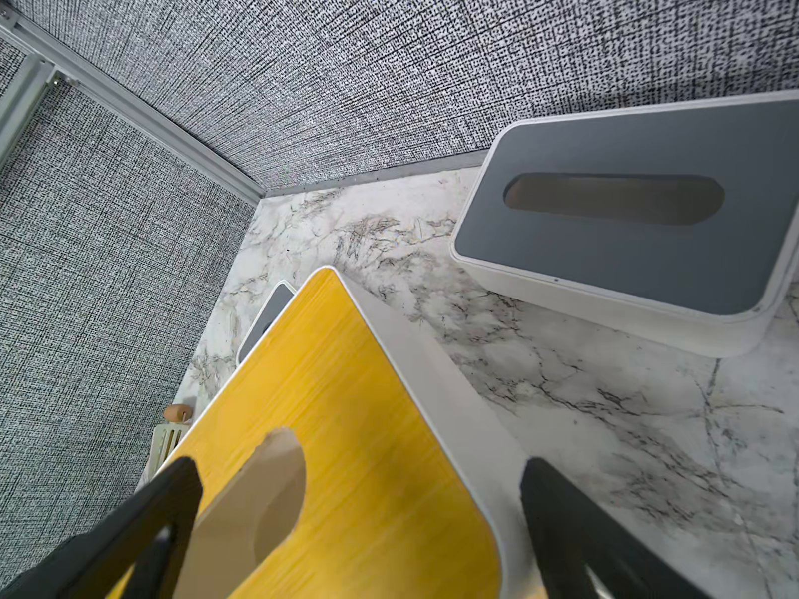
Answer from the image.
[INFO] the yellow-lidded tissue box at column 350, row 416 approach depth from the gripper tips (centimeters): 2.7
